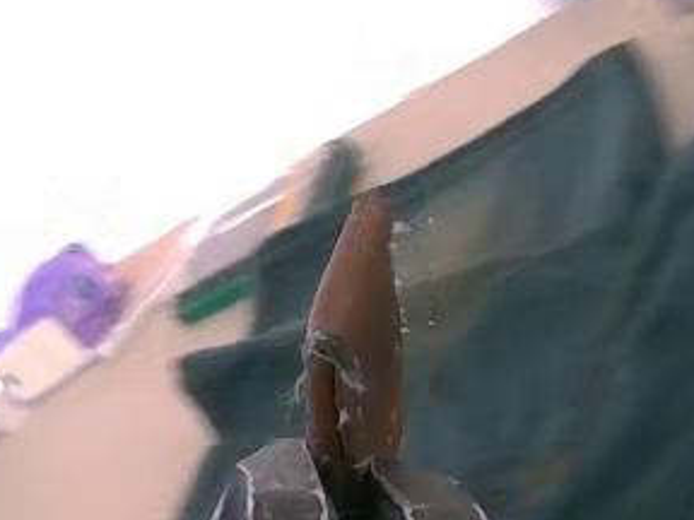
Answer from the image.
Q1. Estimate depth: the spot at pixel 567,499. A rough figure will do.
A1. about 30 cm

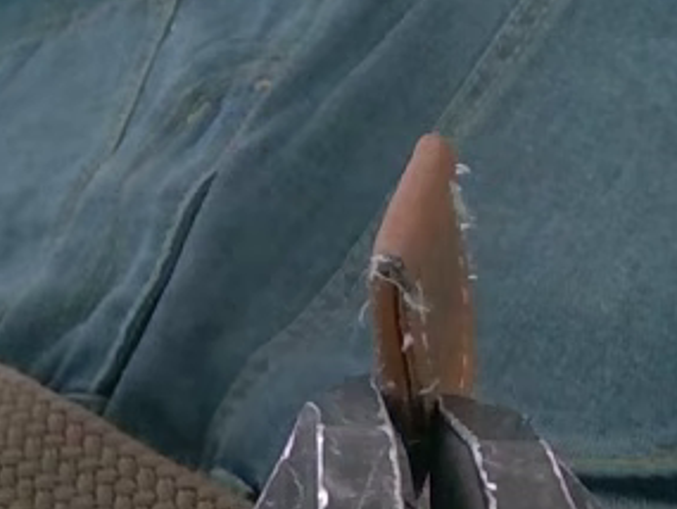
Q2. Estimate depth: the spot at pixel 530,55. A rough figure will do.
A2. about 25 cm

